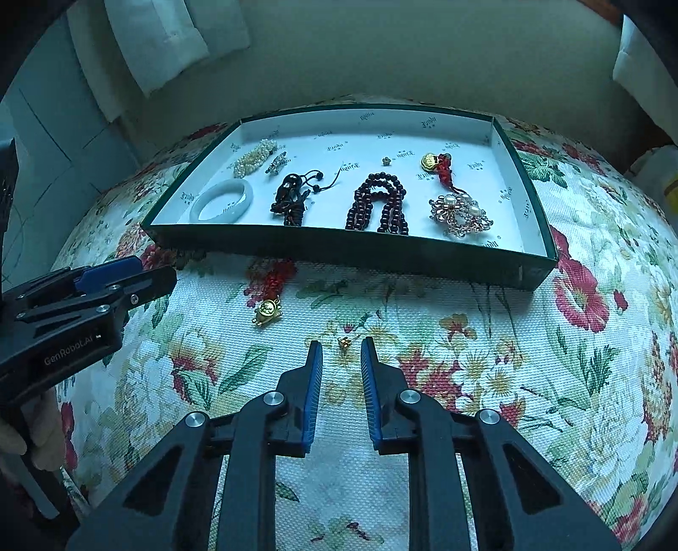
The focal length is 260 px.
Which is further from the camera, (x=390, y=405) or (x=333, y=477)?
(x=333, y=477)

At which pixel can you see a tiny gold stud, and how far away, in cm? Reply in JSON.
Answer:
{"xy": [345, 341], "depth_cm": 14.0}

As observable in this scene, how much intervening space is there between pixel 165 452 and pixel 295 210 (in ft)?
0.578

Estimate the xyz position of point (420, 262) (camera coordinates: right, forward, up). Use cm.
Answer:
(4.6, 14.7, 1.2)

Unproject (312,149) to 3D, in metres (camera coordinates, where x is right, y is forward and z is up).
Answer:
(-0.032, 0.261, 0.149)

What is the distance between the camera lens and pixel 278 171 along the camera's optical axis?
0.804 ft

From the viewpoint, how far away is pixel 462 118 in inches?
8.82

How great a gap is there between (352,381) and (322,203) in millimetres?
140

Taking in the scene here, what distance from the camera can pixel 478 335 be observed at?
132mm

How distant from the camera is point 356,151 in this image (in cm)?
24.5

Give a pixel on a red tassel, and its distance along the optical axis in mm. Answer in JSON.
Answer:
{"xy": [266, 311], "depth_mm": 153}

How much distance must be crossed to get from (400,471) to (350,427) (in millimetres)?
35

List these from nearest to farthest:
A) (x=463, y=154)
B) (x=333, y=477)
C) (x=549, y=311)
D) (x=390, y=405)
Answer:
1. (x=390, y=405)
2. (x=333, y=477)
3. (x=549, y=311)
4. (x=463, y=154)

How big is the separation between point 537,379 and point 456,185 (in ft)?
0.545

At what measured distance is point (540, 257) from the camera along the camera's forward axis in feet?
0.365

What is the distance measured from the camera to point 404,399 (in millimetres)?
70

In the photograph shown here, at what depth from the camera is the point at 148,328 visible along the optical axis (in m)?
0.166

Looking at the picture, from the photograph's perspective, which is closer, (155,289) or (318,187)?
(155,289)

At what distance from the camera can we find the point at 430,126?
24.6 cm
